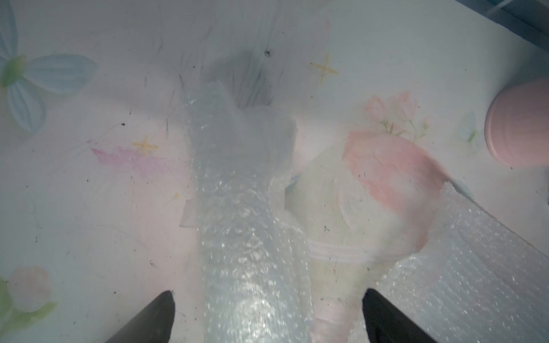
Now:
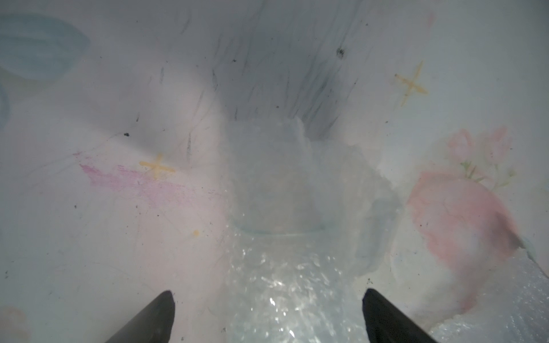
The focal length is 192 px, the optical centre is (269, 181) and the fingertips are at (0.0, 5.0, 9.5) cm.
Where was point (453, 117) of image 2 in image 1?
[364, 88]
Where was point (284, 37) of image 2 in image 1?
[226, 47]
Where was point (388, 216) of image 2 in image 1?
[329, 170]
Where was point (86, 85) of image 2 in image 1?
[96, 93]
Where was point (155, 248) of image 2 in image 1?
[146, 210]
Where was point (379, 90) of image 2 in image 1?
[301, 75]
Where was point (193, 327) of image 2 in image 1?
[181, 281]
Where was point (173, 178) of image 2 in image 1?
[157, 153]
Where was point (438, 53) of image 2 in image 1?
[339, 45]
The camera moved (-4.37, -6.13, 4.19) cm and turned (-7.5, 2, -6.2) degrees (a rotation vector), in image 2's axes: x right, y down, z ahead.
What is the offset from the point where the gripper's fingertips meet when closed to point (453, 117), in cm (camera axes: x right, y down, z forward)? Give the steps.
In image 1: (364, 88)
Lens distortion: small
With the camera's turn undone = (364, 88) rotated by (7.5, -2, 6.2) degrees = (374, 68)
Disparity in x = 374 - 453 = -79 px
Pixels from centre = 374 - 269 = 105 px
Depth = (focal length · move right - pixels from centre · move ahead) / disparity = (192 · (-4.37) - 105 · 4.19) / (-79) = (-839.04 - 439.95) / (-79) = -1278.99 / (-79) = 16.2 cm
Right of the camera ≈ 15.6 cm
Down from the camera ≈ -5.1 cm
Offset = (right, down, depth) - fingertips = (15.6, -5.1, 16.2) - (0.0, 5.0, 9.5) = (15.6, -10.1, 6.7) cm
Between the fingers? no
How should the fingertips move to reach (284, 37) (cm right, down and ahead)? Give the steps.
In image 1: (226, 47)
Lens distortion: small
With the camera's turn undone = (226, 47) rotated by (7.5, -2, 6.2) degrees = (232, -1)
Disparity in x = 232 - 284 = -52 px
Pixels from centre = 232 - 269 = -37 px
Depth = (focal length · move right - pixels from centre · move ahead) / disparity = (192 · (-4.37) - (-37) · 4.19) / (-52) = (-839.04 - (-155.03)) / (-52) = -684.01 / (-52) = 13.2 cm
Right of the camera ≈ 1.1 cm
Down from the camera ≈ -9.3 cm
Offset = (right, down, depth) - fingertips = (1.1, -9.3, 13.2) - (0.0, 5.0, 9.5) = (1.1, -14.3, 3.7) cm
Between the fingers? no
